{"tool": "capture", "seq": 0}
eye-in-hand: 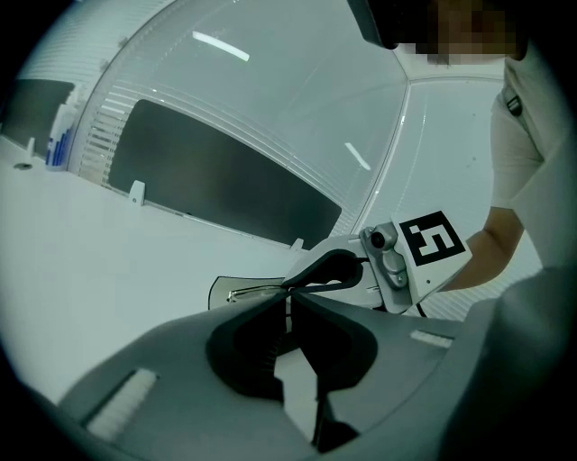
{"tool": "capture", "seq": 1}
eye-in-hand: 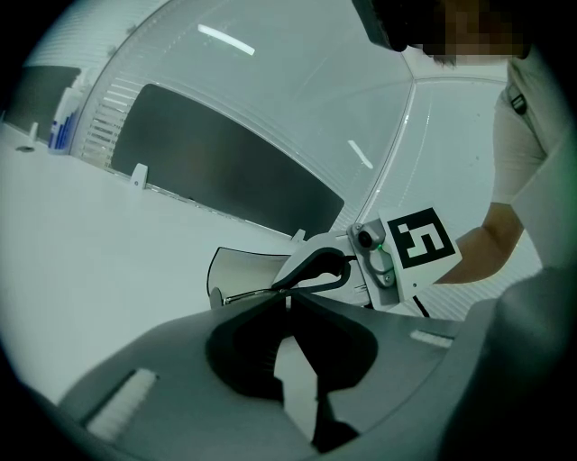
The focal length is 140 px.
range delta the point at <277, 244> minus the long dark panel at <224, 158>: 0.167 m
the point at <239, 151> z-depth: 0.344 m
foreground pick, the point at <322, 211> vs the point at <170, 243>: the point at <170, 243>
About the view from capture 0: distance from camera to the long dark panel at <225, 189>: 0.369 m
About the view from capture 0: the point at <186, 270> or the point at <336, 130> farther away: the point at <336, 130>
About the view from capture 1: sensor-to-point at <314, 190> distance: 0.515 m
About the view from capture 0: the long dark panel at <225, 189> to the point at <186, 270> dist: 0.248 m
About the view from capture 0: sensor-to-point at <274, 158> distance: 0.407 m
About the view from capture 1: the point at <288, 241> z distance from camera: 0.553 m
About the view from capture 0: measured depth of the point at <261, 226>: 0.471 m
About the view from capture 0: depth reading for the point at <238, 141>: 0.334 m
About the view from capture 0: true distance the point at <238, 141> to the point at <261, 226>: 0.279 m
